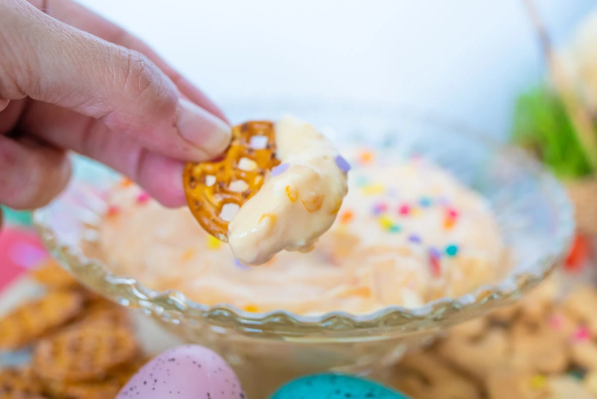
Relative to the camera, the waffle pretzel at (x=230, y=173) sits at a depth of 22.1 cm.
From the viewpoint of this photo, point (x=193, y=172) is 22.4 cm away.
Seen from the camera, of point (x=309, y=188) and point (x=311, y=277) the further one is point (x=311, y=277).
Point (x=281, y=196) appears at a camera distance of 20.4 cm.
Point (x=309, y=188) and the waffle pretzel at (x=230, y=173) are 2.5 cm apart.
